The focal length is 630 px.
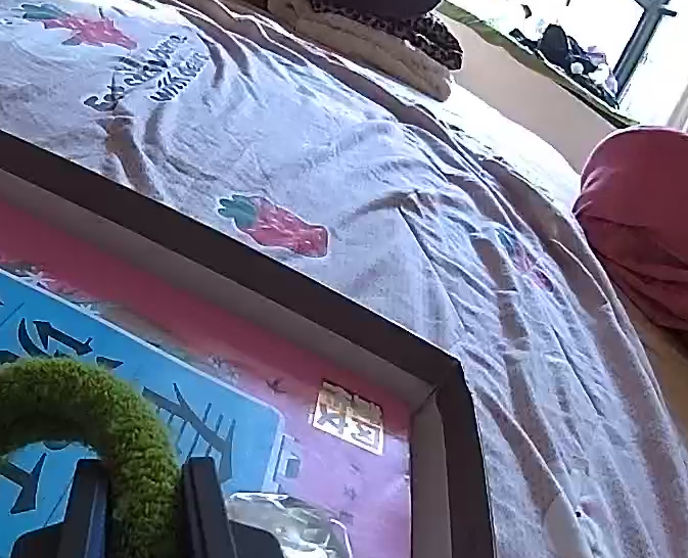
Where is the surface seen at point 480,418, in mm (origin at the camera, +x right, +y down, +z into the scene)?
(76, 72, 327)

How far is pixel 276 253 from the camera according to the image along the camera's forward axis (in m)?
0.355

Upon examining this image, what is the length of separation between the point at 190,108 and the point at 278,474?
329 mm

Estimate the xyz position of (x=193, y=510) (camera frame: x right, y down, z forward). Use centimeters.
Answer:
(-2.3, 3.7, 9.4)

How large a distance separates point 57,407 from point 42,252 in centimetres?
15.6

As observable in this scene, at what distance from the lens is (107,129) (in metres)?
0.367

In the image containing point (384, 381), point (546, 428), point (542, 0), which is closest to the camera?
point (384, 381)

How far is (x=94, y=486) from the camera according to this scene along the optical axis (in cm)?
9.6

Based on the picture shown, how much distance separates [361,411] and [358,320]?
1.65 inches

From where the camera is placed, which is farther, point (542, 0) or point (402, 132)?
point (542, 0)

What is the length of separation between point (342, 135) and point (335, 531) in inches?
19.13

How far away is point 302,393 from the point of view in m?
0.256

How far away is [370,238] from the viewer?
1.412 ft

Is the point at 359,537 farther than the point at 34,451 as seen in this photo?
Yes

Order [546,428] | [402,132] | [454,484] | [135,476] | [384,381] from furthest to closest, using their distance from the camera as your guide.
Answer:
[402,132] → [546,428] → [384,381] → [454,484] → [135,476]

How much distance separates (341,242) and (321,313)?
0.126m

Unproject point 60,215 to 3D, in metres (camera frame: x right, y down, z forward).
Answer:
(-0.126, -0.030, 0.262)

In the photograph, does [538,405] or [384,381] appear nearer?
[384,381]

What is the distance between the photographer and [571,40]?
292.6 centimetres

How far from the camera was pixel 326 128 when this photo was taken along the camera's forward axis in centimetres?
57.5

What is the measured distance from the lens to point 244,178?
410 millimetres

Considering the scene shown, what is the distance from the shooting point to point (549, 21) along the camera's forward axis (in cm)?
292.6

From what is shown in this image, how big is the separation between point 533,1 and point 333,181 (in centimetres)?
322.7
